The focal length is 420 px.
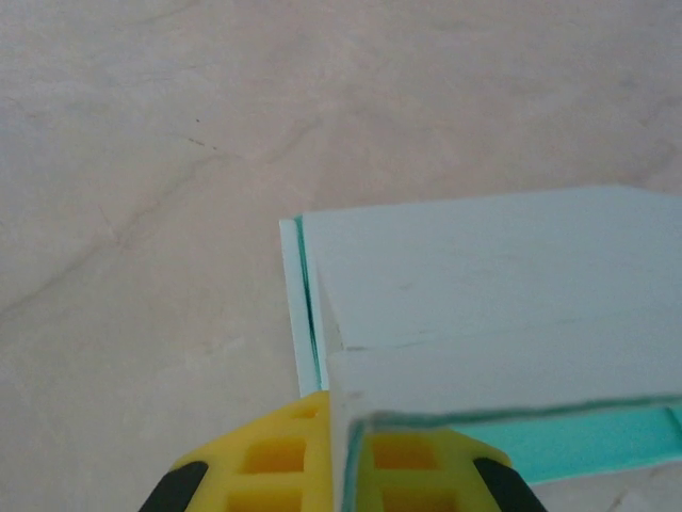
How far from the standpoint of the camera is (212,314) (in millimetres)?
187

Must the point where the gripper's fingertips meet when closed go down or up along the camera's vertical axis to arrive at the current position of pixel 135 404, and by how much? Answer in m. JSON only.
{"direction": "down", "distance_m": 0.025}

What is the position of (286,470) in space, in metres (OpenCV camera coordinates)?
(-0.008, 0.037, 0.071)

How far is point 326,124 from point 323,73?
41 mm

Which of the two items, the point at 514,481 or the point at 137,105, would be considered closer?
the point at 514,481

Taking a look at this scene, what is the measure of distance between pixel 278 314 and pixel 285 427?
0.117 meters

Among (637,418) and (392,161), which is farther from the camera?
(392,161)

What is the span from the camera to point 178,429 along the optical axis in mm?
166

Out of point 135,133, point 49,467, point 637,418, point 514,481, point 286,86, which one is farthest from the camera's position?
point 286,86

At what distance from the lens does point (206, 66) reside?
9.93 inches

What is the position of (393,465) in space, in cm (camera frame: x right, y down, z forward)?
(1.0, 3.5, 7.0)

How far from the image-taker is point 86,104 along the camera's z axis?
23.4cm

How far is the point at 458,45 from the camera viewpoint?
277 mm

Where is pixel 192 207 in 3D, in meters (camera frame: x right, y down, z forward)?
(-0.072, -0.025, 0.210)

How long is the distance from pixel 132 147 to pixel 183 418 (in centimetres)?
14.4

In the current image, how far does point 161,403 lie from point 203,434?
0.071 ft

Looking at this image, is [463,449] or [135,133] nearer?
[463,449]

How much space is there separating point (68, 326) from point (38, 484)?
0.061 metres

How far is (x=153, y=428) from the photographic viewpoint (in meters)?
0.166

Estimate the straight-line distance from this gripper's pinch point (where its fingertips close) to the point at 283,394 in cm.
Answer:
8.8

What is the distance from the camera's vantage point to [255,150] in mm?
228

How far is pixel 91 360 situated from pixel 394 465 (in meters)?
0.154

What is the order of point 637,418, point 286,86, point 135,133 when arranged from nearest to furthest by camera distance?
point 637,418 → point 135,133 → point 286,86

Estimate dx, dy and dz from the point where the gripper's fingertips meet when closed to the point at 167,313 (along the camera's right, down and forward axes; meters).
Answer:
(-0.075, -0.010, 0.093)

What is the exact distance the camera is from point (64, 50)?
9.83 inches

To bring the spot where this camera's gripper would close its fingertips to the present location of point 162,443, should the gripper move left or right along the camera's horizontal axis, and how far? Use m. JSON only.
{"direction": "left", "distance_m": 0.069}

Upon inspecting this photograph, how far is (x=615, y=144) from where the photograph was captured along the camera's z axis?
0.816ft
